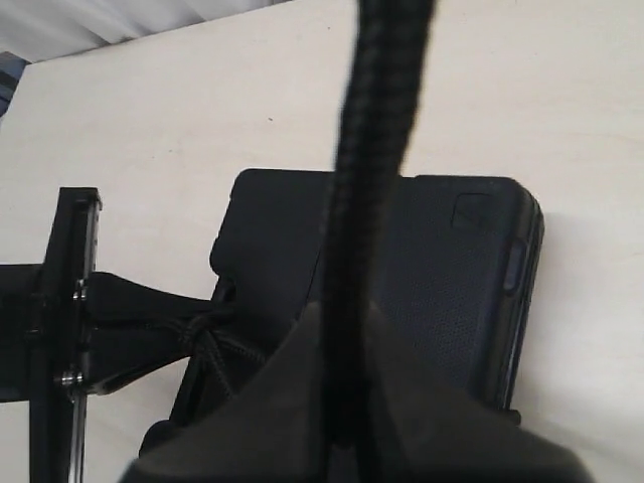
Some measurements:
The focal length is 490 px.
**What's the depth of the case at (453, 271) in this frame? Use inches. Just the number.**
9.2

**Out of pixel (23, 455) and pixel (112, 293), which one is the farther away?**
pixel (23, 455)

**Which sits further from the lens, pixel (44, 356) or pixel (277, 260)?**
pixel (277, 260)

